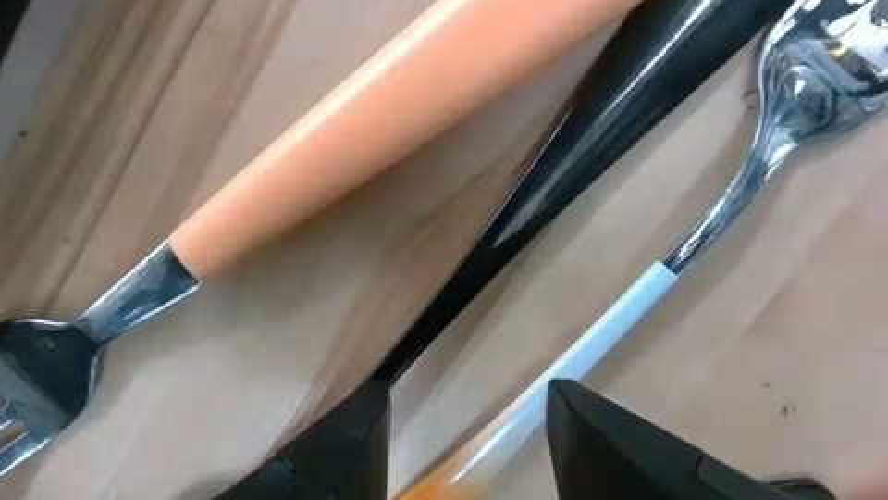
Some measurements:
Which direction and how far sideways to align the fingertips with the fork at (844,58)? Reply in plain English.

6.0 cm to the right, more or less.

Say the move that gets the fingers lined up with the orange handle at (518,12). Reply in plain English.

Adjust 0.5 cm to the right and 6.6 cm up.

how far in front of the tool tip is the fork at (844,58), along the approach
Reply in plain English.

0.9 cm ahead.

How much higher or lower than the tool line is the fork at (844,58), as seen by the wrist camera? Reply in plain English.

Should be 6.0 cm up.

